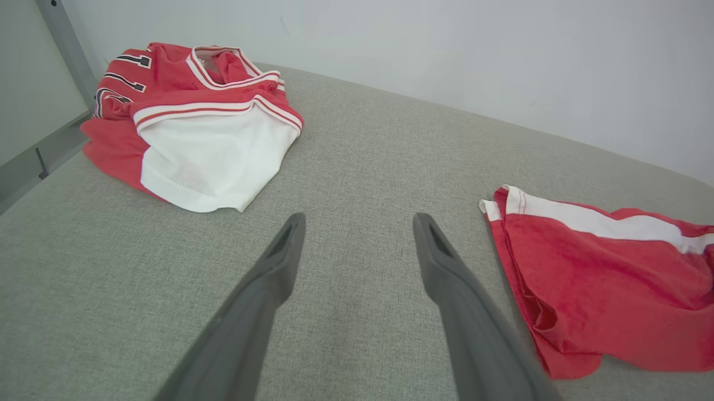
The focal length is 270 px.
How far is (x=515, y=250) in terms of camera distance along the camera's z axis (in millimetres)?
232

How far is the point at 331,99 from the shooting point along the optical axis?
0.376 m

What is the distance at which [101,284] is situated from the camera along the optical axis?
179 millimetres

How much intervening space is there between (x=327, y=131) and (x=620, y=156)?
51.4 cm

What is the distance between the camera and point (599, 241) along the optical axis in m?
0.245

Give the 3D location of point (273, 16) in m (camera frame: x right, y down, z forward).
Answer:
(-0.165, -0.356, 0.547)

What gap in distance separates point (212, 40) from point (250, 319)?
2.306 feet

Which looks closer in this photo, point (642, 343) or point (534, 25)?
point (642, 343)

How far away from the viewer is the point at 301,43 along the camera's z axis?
1.889 ft

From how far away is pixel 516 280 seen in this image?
218 mm

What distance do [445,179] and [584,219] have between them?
0.139 metres

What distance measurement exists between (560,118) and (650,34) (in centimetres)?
20.9

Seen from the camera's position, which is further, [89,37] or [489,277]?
[89,37]

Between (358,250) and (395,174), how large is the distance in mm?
98

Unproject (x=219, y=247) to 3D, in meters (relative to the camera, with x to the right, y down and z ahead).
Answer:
(-0.102, 0.042, 0.205)

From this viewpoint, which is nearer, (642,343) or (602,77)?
(642,343)

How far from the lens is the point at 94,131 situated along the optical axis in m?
0.248

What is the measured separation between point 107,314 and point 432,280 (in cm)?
21.0

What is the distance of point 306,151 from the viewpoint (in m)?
0.285

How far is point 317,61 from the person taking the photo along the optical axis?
0.595 m

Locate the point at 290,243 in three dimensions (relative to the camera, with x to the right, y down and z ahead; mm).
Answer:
(-21, 17, 90)

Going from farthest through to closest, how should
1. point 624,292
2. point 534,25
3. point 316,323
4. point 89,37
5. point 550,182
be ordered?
point 89,37
point 534,25
point 550,182
point 624,292
point 316,323

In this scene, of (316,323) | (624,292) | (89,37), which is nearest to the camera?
(316,323)
